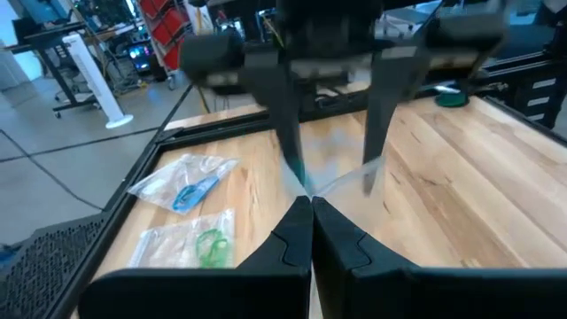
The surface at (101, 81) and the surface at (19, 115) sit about 245 centimetres from each other.
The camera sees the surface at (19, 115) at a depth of 422 centimetres.
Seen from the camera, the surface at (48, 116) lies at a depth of 397 centimetres.
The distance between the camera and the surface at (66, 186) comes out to 223 centimetres.
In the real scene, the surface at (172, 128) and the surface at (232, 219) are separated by 45 centimetres, point to point.
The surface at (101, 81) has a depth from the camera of 292 centimetres.
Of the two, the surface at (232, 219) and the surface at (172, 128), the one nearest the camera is the surface at (232, 219).
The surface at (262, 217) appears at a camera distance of 44 centimetres.
